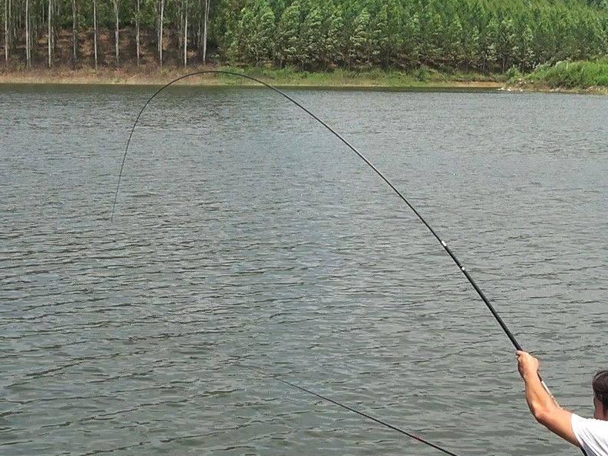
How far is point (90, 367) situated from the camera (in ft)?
38.3

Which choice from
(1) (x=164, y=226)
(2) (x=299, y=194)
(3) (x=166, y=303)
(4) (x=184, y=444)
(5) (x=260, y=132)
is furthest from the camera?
(5) (x=260, y=132)

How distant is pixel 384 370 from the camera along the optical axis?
11.6 metres

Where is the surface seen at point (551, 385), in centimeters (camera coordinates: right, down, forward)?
(264, 168, 1116)

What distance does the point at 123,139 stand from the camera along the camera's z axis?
39.2m

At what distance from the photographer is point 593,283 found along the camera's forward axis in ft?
52.2

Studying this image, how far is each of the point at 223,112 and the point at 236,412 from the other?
155 feet

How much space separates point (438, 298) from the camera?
1492 cm

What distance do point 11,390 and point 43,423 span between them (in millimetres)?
1078

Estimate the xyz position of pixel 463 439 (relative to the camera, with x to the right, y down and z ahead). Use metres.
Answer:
(1.46, 1.93, 9.58)

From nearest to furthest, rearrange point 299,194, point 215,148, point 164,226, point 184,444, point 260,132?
point 184,444
point 164,226
point 299,194
point 215,148
point 260,132

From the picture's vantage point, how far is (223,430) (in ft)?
32.4

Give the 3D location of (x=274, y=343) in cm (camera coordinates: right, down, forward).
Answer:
(-35, 139, 1269)

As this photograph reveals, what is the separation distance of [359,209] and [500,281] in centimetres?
731

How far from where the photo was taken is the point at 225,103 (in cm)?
6591

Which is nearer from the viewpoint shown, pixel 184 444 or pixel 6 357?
pixel 184 444

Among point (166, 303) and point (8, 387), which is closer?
point (8, 387)

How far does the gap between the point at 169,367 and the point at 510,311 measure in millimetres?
5058

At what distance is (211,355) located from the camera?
12.2 metres

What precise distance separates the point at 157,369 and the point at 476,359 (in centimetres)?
359

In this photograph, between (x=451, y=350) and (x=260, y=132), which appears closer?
(x=451, y=350)

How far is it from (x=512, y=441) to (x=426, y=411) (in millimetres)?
1056

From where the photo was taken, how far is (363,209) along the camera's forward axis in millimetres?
23329
